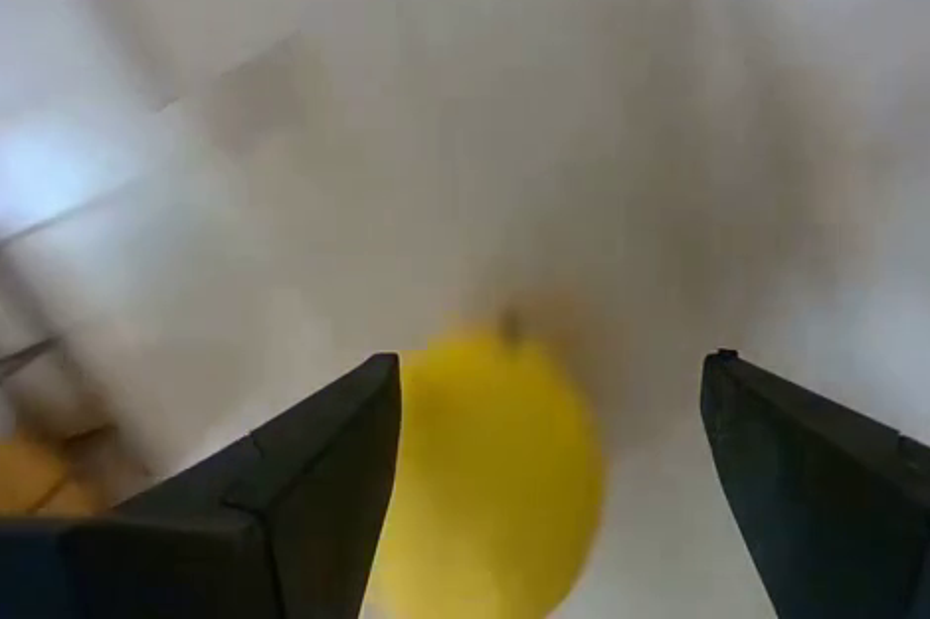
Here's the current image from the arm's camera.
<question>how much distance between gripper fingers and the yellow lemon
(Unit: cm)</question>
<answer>Around 3.5 centimetres, I'd say.</answer>
